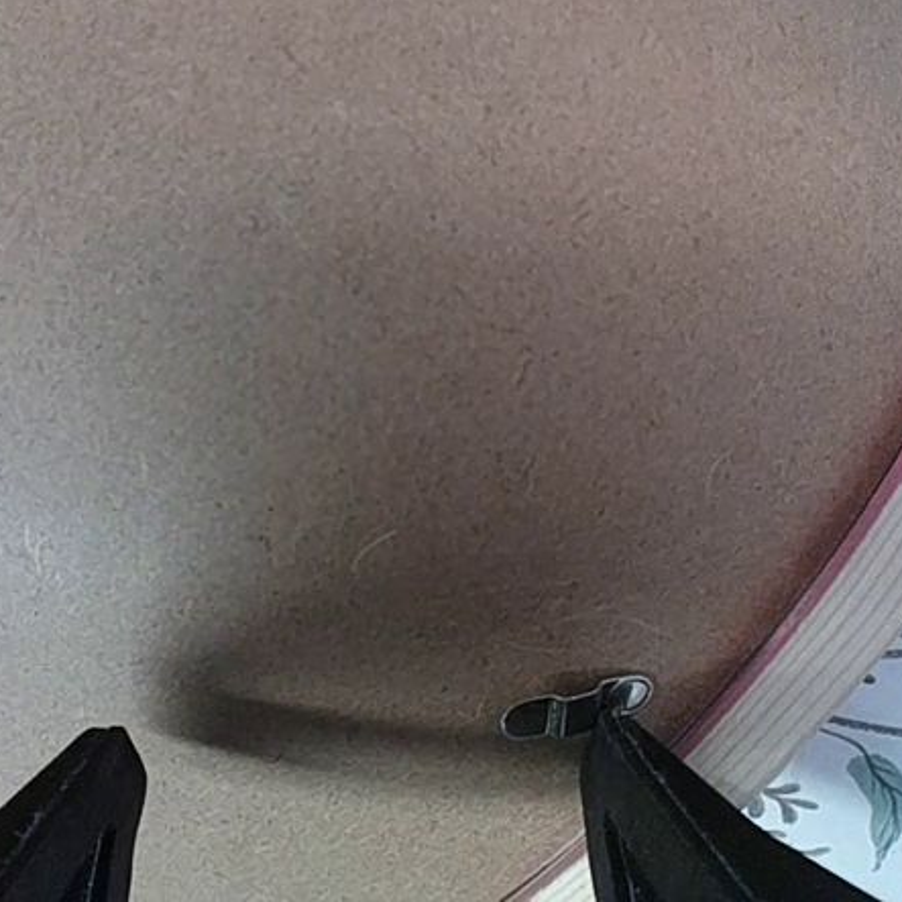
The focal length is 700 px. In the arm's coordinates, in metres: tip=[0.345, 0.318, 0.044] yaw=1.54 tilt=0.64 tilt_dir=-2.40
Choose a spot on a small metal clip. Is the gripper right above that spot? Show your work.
Small metal clip: pixel (550, 717)
Spot straight below the gripper: (379, 744)
Offset right in the image ≈ 0.025 m
Offset up in the image ≈ 0.004 m
Image right, in the arm's axes = (cos(yaw), sin(yaw)) = (cos(1.54), sin(1.54)) = (0.031, 1.000)
Image up, in the arm's axes = (-sin(yaw), cos(yaw)) = (-1.000, 0.031)
Move = offset right * image right + offset up * image up = 0.025 * (0.031, 1.000) + 0.004 * (-1.000, 0.031) = (-0.003, 0.025) m
Goal = tip + move = (0.345, 0.318) + (-0.003, 0.025) = (0.342, 0.343) m
Length of the move = sqrt((-0.003)^2 + 0.025^2) = 0.025 m
Lined up (within 0.02 m)? 0.025 >= 0.02, so no
